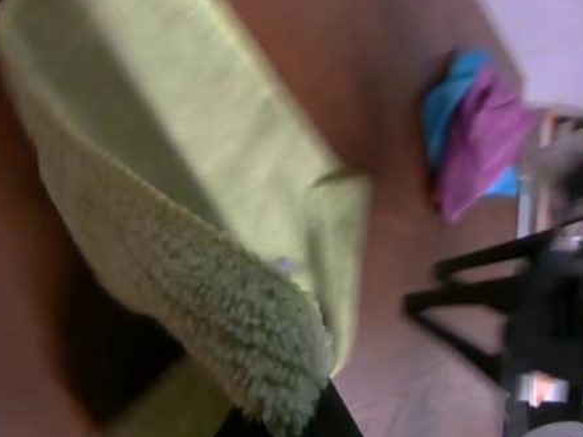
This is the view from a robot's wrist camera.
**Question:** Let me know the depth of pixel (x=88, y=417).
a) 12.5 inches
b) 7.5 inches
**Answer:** b

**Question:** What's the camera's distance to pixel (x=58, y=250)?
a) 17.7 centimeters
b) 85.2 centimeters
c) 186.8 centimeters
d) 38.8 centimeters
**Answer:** a

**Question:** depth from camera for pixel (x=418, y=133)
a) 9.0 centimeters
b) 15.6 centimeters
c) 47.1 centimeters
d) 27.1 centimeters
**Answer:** c

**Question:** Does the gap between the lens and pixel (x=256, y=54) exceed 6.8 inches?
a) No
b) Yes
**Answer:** b

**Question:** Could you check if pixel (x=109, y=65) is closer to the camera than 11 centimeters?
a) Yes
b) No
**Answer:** b

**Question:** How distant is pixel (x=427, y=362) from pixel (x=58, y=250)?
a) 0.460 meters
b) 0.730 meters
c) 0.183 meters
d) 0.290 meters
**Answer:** a

